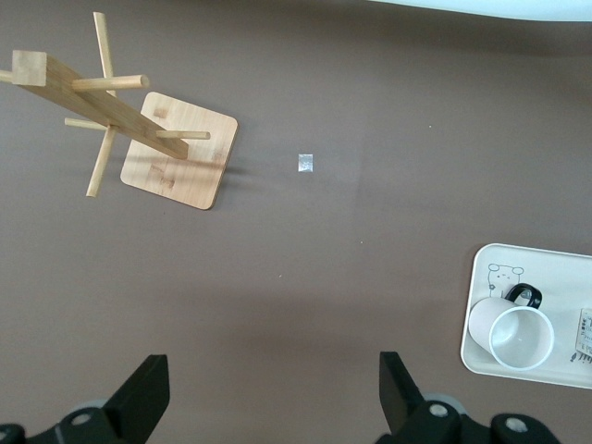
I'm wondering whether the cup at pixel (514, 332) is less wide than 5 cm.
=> no
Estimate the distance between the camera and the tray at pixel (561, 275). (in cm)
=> 60 cm
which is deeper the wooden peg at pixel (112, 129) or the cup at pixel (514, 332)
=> the cup
